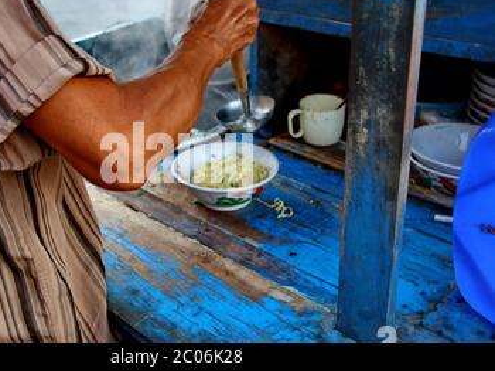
Physically, the bowl of noodles near (225, 173) is about 0.17 m in length.
Physically, the yellow noodles near (229, 173) is about 0.12 m in length.
Width-wise, the white ceramic mug near (318, 119) comes in at 0.11 m.
The metal ladle near (234, 121) lies at roughly 1.65 m from the camera.
